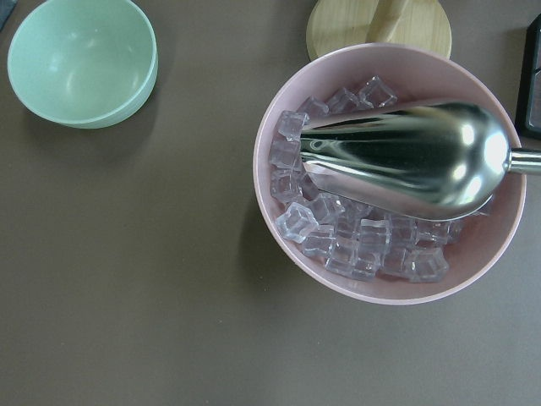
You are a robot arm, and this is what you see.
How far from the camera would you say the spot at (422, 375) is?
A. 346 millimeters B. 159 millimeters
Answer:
A. 346 millimeters
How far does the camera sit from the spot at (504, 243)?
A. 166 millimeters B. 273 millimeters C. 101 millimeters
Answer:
B. 273 millimeters
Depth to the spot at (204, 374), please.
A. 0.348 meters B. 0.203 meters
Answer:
A. 0.348 meters
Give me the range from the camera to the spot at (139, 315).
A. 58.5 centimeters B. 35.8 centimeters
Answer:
B. 35.8 centimeters
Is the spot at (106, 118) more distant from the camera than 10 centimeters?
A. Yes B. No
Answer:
A. Yes
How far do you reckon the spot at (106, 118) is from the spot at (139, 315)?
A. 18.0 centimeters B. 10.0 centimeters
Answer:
A. 18.0 centimeters
